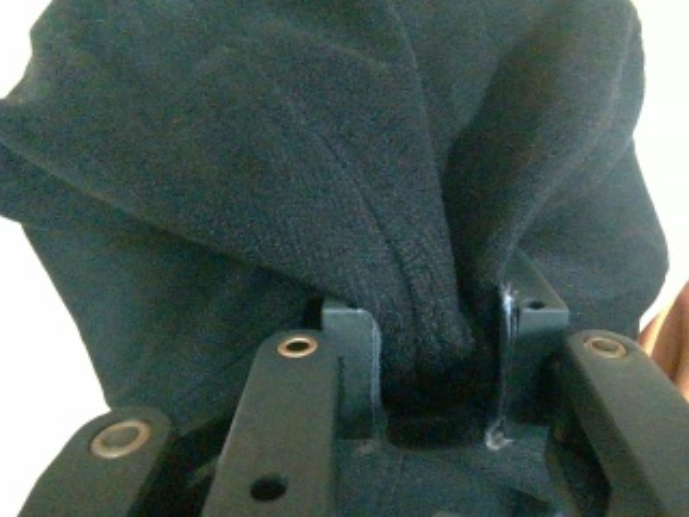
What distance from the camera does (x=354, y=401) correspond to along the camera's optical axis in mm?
82

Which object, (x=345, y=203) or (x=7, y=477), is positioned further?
(x=7, y=477)

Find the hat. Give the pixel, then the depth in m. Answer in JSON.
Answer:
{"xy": [334, 184], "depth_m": 0.090}

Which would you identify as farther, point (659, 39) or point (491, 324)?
point (659, 39)

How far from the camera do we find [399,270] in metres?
0.09

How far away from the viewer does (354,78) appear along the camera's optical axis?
10.0cm

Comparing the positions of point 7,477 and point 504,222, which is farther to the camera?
point 7,477

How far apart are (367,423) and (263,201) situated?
0.04 m

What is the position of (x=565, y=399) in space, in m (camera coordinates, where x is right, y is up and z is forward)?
(0.035, -0.022, 0.071)

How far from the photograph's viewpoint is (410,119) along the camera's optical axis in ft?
0.32

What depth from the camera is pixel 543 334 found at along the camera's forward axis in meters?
0.08

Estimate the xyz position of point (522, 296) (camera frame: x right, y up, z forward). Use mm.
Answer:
(31, -7, 80)

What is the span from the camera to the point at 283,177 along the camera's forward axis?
0.09 metres

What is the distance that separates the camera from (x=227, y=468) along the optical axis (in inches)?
2.08

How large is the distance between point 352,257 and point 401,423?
3.3 centimetres

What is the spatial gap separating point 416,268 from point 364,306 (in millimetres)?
12

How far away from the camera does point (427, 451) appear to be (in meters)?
0.09
